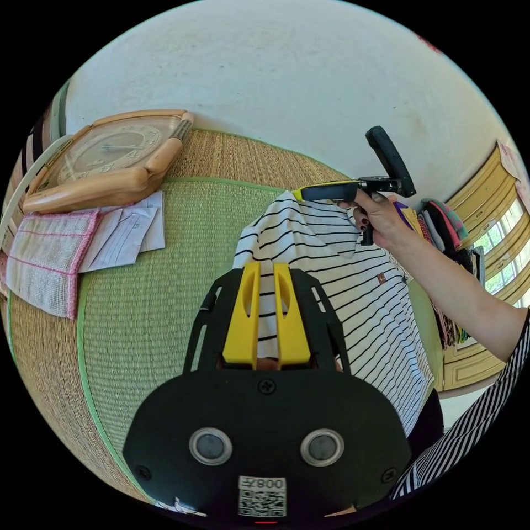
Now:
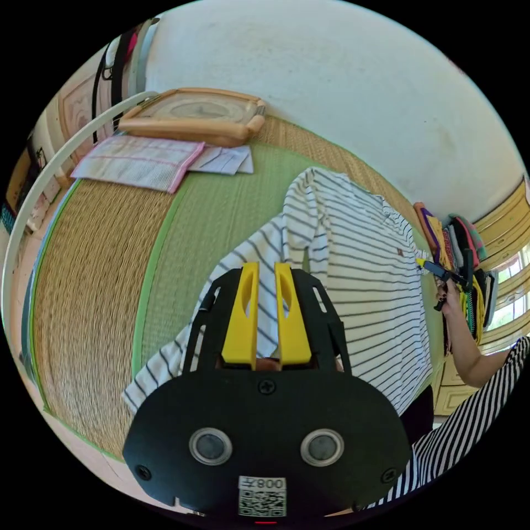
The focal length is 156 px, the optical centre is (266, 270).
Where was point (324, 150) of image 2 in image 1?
[277, 163]
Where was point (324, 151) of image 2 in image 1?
[277, 165]
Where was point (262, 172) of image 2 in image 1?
[181, 238]
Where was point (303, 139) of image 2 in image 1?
[248, 154]
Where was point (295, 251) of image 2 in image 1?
hidden
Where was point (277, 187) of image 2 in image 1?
[207, 261]
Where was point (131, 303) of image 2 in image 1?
out of view
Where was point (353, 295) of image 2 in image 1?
hidden
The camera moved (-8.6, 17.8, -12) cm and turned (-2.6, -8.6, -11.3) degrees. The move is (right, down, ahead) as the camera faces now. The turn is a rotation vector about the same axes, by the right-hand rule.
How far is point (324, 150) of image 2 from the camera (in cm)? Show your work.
Same point in image 1: (277, 163)
Lens distortion: too large to triangulate
Depth ≈ 57.4 cm
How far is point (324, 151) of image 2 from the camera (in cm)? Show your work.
Same point in image 1: (277, 165)
Lens distortion: too large to triangulate
Depth ≈ 57.2 cm
